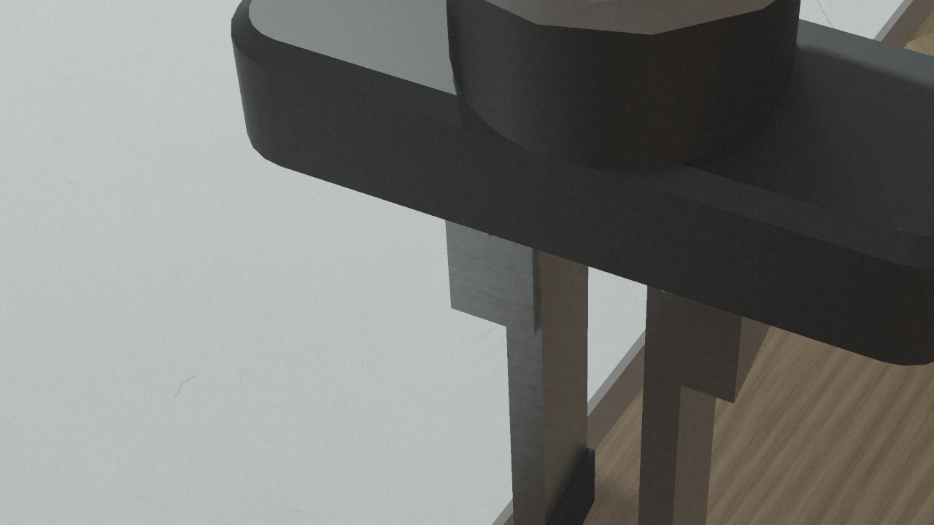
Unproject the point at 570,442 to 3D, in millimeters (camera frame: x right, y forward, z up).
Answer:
(22, 483, -38)

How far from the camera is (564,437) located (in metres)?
0.477

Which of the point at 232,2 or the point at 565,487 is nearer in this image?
the point at 565,487

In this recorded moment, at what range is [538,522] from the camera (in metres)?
0.486

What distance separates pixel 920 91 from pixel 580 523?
0.544 feet

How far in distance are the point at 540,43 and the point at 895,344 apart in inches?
3.15

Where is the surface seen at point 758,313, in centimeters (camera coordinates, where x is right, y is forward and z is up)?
(4.9, 38.2, -0.9)

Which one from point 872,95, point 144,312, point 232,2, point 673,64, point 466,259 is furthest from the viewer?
point 232,2

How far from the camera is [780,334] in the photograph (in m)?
1.741

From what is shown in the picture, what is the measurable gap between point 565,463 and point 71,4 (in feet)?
1.080

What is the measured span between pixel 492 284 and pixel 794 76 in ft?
0.253

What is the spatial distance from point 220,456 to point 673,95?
0.308 meters

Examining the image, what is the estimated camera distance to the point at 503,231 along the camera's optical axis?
0.395m

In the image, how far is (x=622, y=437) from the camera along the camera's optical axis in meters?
1.668

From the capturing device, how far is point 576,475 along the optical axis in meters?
0.494

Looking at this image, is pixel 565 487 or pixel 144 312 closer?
pixel 565 487

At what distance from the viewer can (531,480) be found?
18.67 inches

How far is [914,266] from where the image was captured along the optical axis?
35.7 centimetres

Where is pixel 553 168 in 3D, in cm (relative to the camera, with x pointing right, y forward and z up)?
(1.4, 37.7, 1.6)

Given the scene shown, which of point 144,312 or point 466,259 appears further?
point 144,312

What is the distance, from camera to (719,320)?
0.405 m

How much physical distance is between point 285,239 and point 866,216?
1.138 feet

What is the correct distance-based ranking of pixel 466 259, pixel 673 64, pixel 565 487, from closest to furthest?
pixel 673 64 < pixel 466 259 < pixel 565 487
